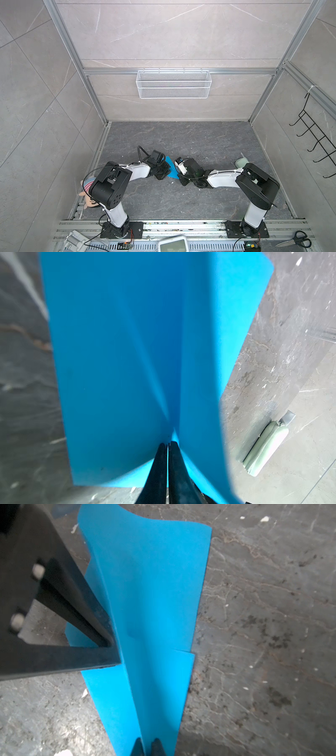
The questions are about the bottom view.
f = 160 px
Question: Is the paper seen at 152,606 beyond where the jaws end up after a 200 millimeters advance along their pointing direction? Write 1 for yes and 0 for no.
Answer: 0

